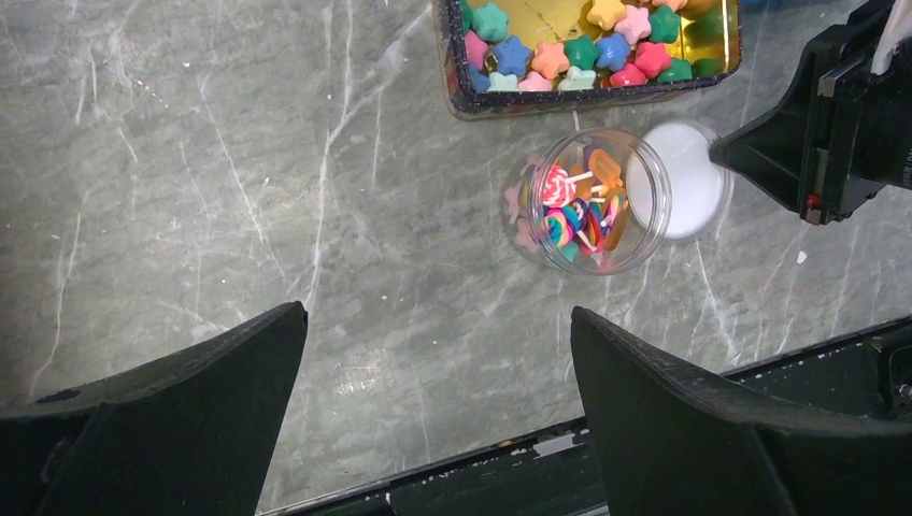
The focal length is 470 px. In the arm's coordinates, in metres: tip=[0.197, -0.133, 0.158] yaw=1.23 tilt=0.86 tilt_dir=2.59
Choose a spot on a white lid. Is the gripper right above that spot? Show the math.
White lid: at (679, 139)
Where the gripper would land: (389, 276)
Gap right in the image ≈ 0.202 m
Gap up in the image ≈ 0.096 m
Image right, in the arm's axes = (cos(yaw), sin(yaw)) = (cos(1.23), sin(1.23)) = (0.334, 0.942)
Image up, in the arm's axes = (-sin(yaw), cos(yaw)) = (-0.942, 0.334)
Move = gap right × image right + gap up × image up = 0.202 × (0.334, 0.942) + 0.096 × (-0.942, 0.334) = (-0.023, 0.222) m
New position = tip + move = (0.197, -0.133) + (-0.023, 0.222) = (0.174, 0.089) m
Length of the move = √((-0.023)² + 0.222²) = 0.223 m
Lined up (within 0.02 m)? 0.223 ≥ 0.02, so no
